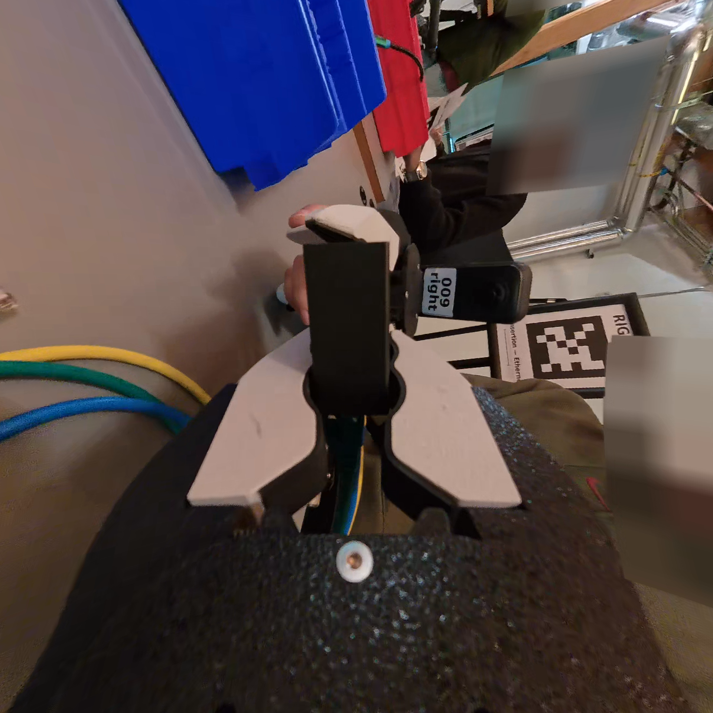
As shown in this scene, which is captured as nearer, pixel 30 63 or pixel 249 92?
pixel 30 63

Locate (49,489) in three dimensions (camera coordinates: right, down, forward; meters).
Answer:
(-0.123, 0.053, 0.119)

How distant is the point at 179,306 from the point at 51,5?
14.3cm

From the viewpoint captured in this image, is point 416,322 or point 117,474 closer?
point 117,474

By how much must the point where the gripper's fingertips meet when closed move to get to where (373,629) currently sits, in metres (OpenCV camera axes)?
(0.003, 0.049, -0.101)

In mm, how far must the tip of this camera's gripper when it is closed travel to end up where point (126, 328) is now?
118

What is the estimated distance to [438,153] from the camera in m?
1.011

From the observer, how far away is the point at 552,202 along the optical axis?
11.695 feet

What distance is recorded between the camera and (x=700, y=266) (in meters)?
2.837

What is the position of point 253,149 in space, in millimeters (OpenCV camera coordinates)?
(-69, -138, 199)

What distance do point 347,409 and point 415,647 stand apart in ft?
0.203

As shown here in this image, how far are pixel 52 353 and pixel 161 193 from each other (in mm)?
113

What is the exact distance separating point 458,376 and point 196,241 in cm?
19.2

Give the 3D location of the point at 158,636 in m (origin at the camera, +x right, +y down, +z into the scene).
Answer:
(-0.027, 0.039, 0.041)

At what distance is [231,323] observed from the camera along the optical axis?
0.219 meters

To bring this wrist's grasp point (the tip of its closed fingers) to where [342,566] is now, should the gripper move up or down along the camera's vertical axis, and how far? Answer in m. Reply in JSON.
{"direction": "down", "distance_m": 0.045}

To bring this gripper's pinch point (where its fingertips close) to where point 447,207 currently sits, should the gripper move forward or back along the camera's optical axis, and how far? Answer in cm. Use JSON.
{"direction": "forward", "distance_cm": 83.0}

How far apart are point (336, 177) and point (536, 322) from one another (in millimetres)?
589

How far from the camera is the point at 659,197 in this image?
3349 millimetres

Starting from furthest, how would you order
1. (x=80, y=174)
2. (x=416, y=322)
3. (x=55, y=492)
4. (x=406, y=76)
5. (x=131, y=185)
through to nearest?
(x=406, y=76)
(x=416, y=322)
(x=131, y=185)
(x=80, y=174)
(x=55, y=492)

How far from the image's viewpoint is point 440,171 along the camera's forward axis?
958mm

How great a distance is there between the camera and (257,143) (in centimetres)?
19.5

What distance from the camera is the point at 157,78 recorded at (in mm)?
184

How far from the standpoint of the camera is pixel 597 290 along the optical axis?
10.247ft

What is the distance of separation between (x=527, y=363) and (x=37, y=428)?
2.610ft

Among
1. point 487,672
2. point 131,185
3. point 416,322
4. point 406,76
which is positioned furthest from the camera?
point 406,76

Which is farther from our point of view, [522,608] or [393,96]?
[393,96]
